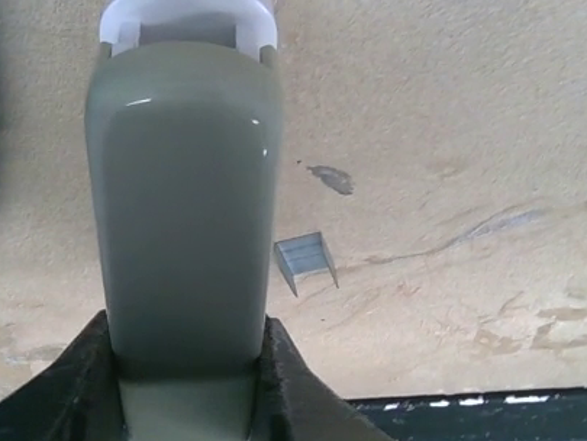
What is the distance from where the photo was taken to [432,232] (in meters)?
0.171

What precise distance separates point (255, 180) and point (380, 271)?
0.103m

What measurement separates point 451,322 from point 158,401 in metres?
0.123

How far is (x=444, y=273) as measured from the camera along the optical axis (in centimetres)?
18.8

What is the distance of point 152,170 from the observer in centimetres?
8.4

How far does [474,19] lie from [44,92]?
0.082 m

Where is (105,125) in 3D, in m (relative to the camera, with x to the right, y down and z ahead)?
(-0.025, -0.012, 0.080)

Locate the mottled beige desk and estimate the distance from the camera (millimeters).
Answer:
(544,89), 133 millimeters

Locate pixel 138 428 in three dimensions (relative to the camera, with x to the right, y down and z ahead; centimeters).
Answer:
(-3.2, 4.3, 12.5)

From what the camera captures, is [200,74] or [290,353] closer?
[200,74]

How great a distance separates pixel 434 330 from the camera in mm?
217

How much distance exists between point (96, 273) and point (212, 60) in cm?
10.6

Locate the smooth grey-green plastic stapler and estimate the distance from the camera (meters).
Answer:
(183,189), 0.087 meters

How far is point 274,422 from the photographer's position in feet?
0.298

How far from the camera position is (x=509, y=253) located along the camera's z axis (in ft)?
0.600

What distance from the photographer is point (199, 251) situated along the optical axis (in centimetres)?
9.5

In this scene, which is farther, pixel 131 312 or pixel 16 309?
pixel 16 309

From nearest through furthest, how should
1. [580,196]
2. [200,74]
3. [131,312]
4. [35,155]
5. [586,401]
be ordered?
1. [200,74]
2. [131,312]
3. [35,155]
4. [580,196]
5. [586,401]

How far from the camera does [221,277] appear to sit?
0.099m
